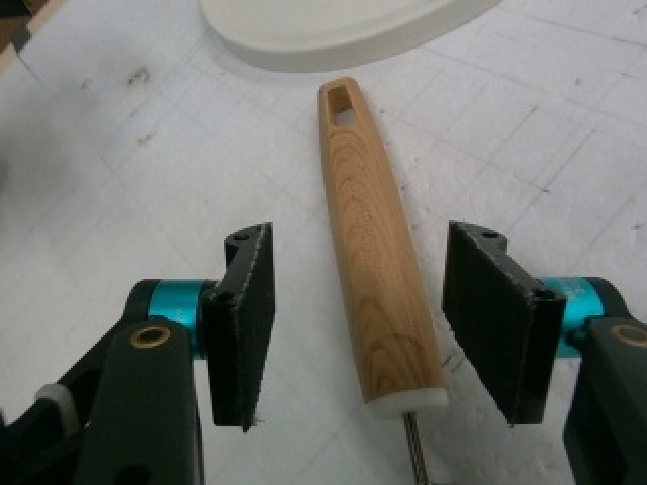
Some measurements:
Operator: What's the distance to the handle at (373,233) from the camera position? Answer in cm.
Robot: ~13.5 centimetres
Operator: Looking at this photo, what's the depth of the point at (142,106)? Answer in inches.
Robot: ~9.5 inches
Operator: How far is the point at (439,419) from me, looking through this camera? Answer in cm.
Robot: ~11.7 centimetres
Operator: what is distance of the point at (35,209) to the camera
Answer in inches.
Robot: ~9.7 inches
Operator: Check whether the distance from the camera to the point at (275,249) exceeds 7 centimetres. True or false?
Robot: true
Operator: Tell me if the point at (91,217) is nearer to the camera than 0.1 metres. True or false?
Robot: false
